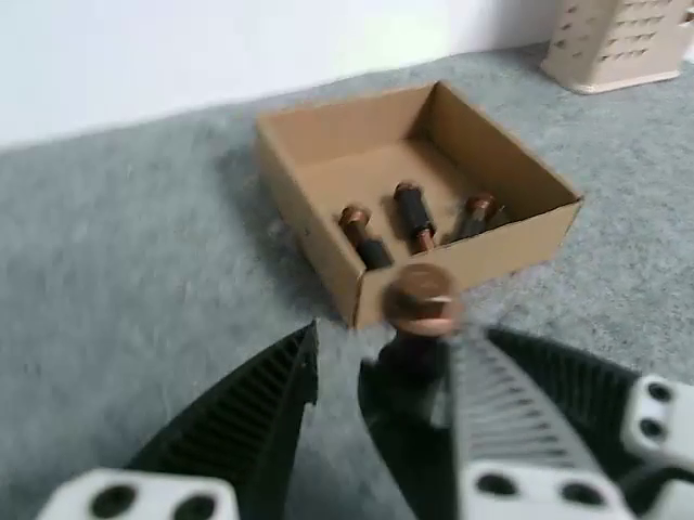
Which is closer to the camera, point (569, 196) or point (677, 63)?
point (569, 196)

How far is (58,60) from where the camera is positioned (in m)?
0.353

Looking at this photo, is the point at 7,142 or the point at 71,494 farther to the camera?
the point at 7,142

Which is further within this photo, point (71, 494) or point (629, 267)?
point (629, 267)

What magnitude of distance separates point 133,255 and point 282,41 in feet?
0.765

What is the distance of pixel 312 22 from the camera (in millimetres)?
422

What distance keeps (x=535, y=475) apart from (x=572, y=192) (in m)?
0.251

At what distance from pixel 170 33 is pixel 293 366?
351mm

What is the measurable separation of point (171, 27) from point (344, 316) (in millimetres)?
266

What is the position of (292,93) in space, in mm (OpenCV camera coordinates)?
(-51, -153, 451)

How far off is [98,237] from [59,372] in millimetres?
97

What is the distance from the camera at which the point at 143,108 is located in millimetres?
403

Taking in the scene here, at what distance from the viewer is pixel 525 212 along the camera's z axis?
33.1cm

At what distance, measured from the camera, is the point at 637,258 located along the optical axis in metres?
0.331

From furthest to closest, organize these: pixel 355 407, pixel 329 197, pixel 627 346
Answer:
pixel 329 197 > pixel 627 346 > pixel 355 407

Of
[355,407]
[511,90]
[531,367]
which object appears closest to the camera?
[531,367]

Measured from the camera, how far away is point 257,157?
0.359 metres

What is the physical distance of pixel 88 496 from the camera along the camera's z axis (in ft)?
0.233

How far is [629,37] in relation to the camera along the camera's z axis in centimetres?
44.1

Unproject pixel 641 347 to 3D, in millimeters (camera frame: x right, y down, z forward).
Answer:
(169, 50, 282)

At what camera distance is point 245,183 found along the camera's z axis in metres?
0.356

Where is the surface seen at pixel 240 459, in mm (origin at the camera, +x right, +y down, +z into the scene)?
(-19, 36, 87)

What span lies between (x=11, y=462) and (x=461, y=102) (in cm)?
34.6
